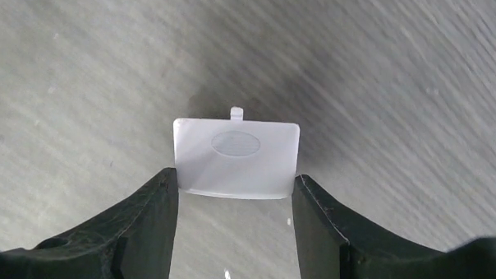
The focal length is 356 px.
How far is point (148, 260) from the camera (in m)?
0.093
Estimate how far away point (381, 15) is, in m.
0.126
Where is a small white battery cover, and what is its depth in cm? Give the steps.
Location: (237, 154)
Opposite edges: (174, 153), (297, 153)
Span in the image = 297 - 174 = 123 px
Actual span: about 4.9 cm
Distance from the camera = focal length * actual span / span in the image = 356 * 4.9 / 123 = 14.2 cm
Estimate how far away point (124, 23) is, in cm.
13.3
